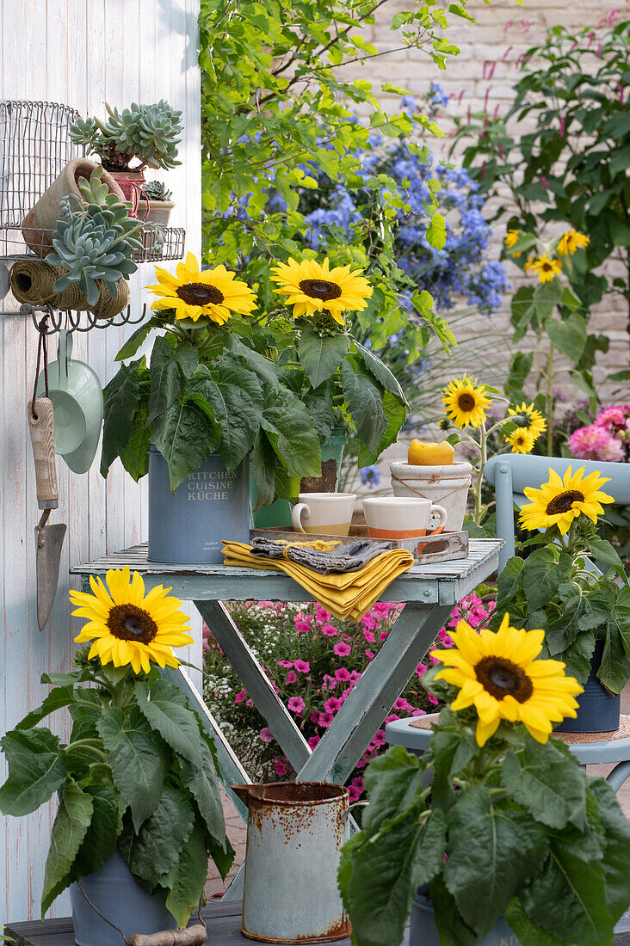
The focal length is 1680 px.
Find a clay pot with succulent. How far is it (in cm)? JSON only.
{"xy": [132, 142], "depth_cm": 256.8}
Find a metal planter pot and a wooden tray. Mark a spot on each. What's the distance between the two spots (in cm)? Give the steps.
Metal planter pot: pixel (196, 511), depth ≈ 249.3 cm
Wooden tray: pixel (414, 545), depth ≈ 248.2 cm
Difference in the image plane ≈ 32.7 cm
Depth difference = 249.3 - 248.2 = 1.1 cm
Distance = √(difference in the image plane² + depth difference²) = √(32.7² + 1.1²) = 32.7 cm
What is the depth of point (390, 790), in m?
1.96
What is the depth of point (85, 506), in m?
2.69
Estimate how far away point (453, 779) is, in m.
1.95
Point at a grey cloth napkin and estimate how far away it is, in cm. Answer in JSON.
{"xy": [323, 558], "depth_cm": 238.0}
